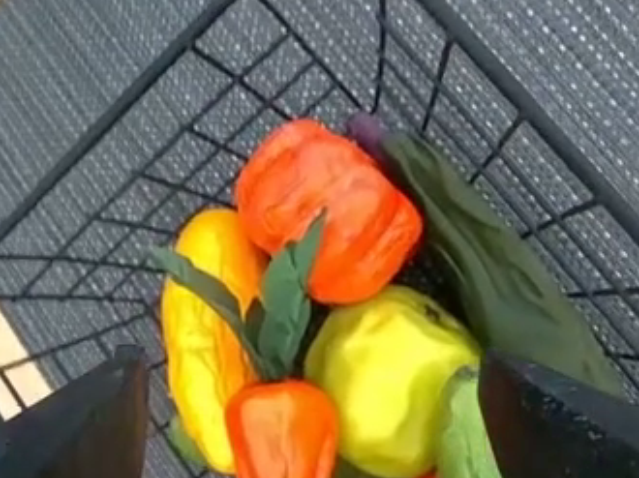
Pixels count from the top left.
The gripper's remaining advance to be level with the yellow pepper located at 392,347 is 11.0 cm.
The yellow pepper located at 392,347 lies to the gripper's right.
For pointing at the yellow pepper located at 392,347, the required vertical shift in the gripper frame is down.
